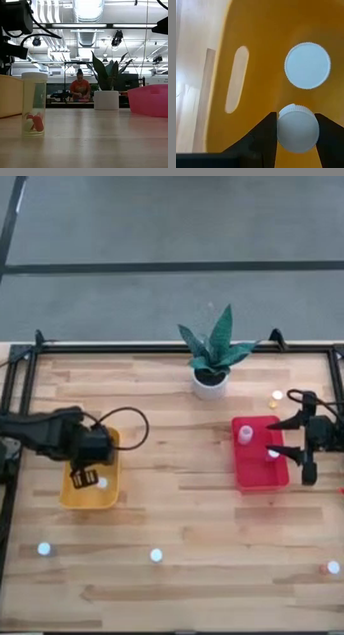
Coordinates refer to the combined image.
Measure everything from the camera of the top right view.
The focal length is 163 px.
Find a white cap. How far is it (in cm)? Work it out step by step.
Pixel: (290, 120)
Edges: (298, 105), (298, 153)
Apparent size = 153 − 105 = 48 px
Actual size ≈ 2.7 cm
Depth = focal length × actual size / apparent size = 163 × 2.7 / 48 = 9.2 cm
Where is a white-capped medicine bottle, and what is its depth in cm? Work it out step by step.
Pixel: (297, 131)
Edges: (298, 105), (298, 153)
Apparent size = 153 − 105 = 48 px
Actual size ≈ 2.7 cm
Depth = focal length × actual size / apparent size = 163 × 2.7 / 48 = 9.2 cm
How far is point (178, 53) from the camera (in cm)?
19.5
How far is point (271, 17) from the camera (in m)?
0.109
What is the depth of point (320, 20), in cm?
13.5
